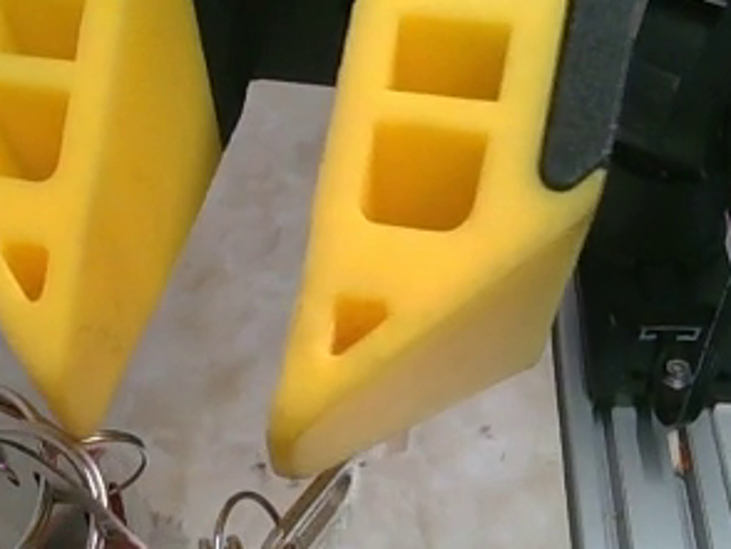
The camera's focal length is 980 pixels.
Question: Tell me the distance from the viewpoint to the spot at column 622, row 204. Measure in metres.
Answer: It's roughly 0.455m from the lens.

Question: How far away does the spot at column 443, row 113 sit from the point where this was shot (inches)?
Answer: It's 3.7in away.

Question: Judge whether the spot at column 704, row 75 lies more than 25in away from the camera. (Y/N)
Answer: N.

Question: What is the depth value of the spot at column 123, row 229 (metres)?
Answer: The spot at column 123, row 229 sits about 0.107m away.

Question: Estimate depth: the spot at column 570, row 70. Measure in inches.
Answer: It's roughly 3.7in from the lens.

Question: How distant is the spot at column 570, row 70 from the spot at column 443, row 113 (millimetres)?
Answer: 12mm

